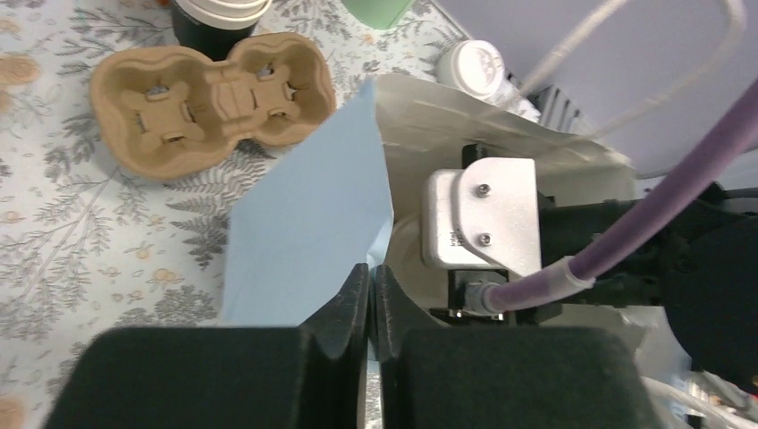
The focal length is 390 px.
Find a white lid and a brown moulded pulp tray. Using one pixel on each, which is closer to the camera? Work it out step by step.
White lid: pixel (477, 63), depth ≈ 55.4 cm
Brown moulded pulp tray: pixel (180, 105), depth ≈ 36.5 cm
Comparison: 36.5 < 55.4
Closer: brown moulded pulp tray
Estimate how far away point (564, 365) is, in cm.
3.2
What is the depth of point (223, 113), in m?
0.35
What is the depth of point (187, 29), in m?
0.34
